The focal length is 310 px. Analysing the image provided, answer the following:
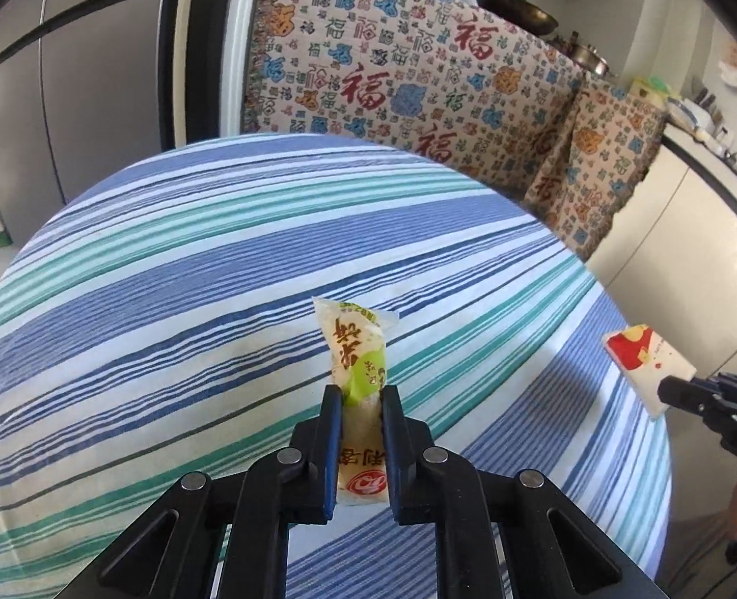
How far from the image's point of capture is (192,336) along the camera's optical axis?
16.1 centimetres

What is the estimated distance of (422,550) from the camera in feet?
0.368

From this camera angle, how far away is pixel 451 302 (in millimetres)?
231

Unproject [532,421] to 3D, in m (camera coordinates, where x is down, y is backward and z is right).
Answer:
(0.078, -0.175, 0.108)

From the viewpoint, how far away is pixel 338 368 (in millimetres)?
122

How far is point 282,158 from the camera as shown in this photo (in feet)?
1.102

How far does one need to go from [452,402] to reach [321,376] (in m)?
0.077

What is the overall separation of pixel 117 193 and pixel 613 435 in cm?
51.1

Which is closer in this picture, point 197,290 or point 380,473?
point 380,473

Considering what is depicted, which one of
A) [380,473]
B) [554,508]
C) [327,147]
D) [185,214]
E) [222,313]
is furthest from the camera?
[327,147]

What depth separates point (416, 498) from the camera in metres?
0.065

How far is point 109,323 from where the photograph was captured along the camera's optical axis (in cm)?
14.8

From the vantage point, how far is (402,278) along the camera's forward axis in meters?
0.236

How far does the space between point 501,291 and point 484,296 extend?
0.086 feet

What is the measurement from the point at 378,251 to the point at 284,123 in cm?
66.9

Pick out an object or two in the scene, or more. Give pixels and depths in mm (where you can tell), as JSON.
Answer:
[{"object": "white cabinet", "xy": [677, 241]}, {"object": "round striped table", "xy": [183, 293], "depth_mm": 179}, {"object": "yellow-green snack wrapper", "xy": [356, 353], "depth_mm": 123}]

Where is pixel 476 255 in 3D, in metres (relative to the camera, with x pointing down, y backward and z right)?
(-0.043, -0.287, 0.103)

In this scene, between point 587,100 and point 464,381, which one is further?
point 587,100
